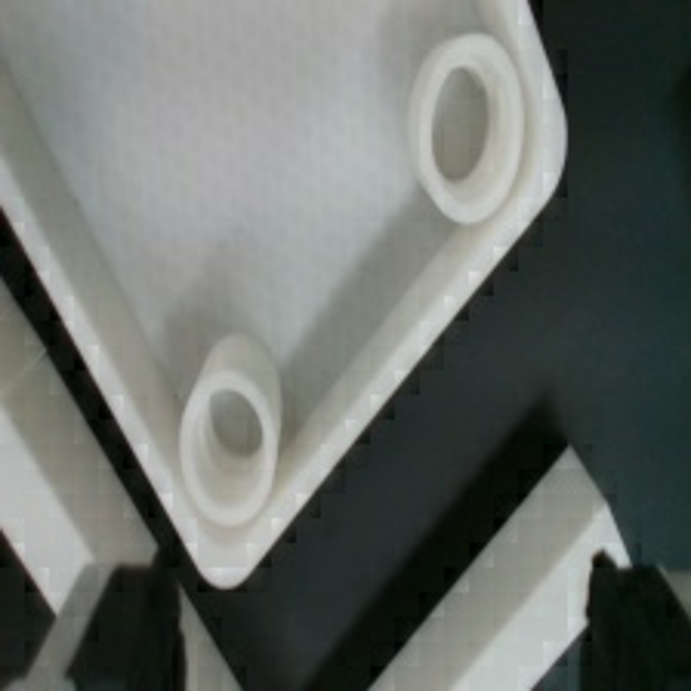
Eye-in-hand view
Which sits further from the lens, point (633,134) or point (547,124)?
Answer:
point (633,134)
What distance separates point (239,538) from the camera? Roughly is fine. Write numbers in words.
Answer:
eighteen centimetres
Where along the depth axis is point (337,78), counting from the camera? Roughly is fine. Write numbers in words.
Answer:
eighteen centimetres
